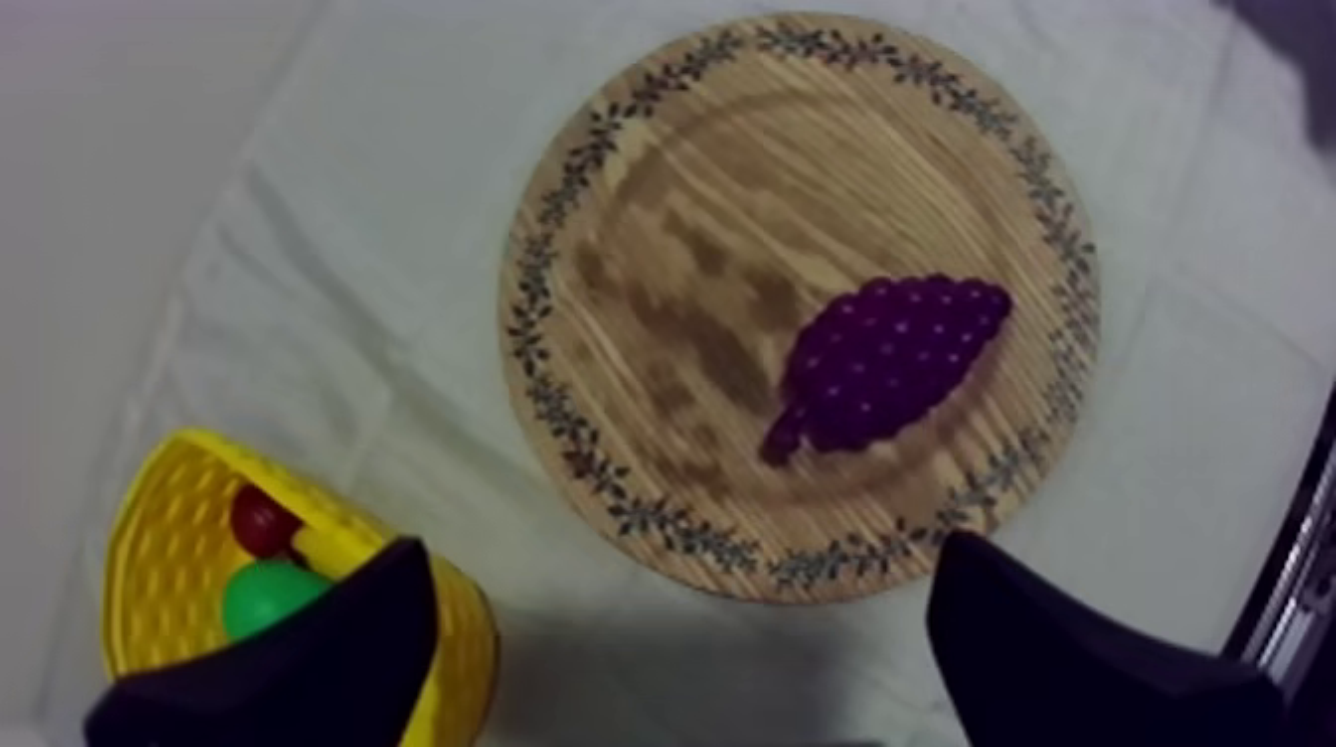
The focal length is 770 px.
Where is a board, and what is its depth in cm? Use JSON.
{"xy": [657, 217], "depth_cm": 42.8}
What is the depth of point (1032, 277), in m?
0.374
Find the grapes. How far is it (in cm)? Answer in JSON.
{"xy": [887, 358], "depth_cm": 35.3}
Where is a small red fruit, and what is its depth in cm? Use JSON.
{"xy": [265, 521], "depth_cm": 42.2}
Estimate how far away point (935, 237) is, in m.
0.391
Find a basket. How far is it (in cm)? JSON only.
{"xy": [167, 521], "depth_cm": 39.2}
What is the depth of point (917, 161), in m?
0.398
